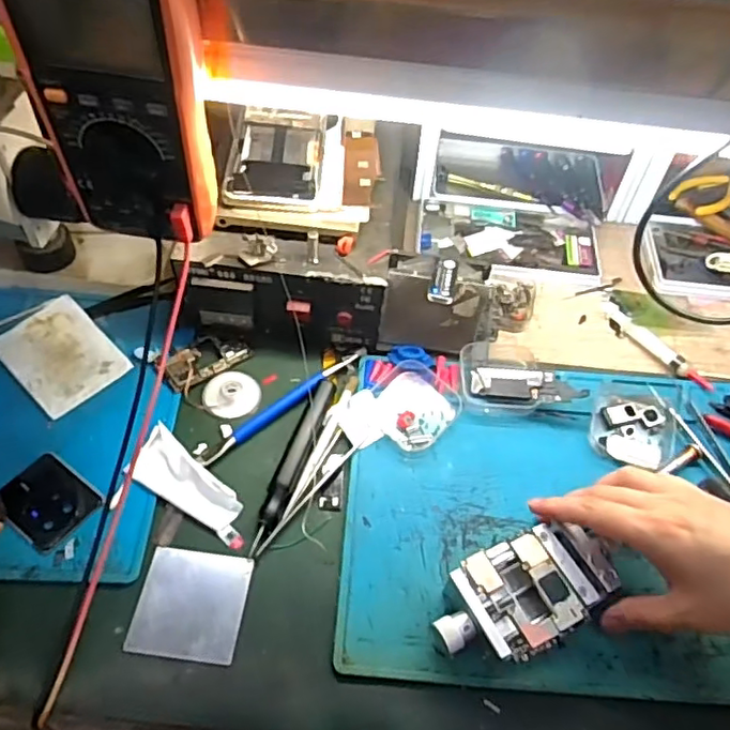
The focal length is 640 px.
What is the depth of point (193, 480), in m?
0.45
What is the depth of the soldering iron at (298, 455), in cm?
47.3
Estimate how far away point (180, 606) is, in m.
0.41
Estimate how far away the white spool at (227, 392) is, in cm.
51.4
